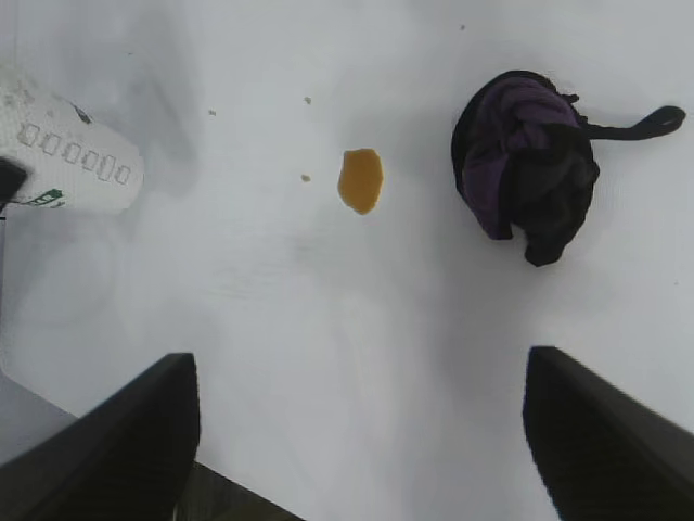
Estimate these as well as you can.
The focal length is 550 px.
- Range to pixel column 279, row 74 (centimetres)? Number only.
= 46.7
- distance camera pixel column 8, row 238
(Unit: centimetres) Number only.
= 71.9
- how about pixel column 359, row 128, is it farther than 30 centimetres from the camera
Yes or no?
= Yes.
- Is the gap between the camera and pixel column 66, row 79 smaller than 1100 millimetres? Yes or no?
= Yes.
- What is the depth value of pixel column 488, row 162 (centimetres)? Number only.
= 30.7
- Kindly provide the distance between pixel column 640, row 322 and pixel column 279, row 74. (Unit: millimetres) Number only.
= 329
